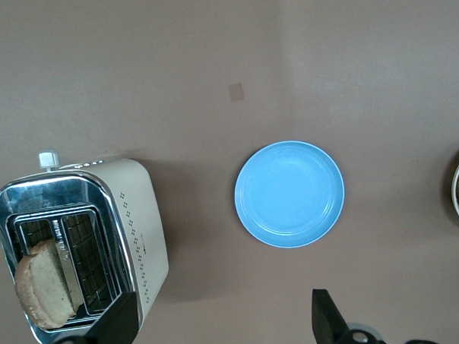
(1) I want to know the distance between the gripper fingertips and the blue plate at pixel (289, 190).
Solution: Roughly 39.5 cm.
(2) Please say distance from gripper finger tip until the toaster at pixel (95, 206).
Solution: Roughly 26.7 cm.
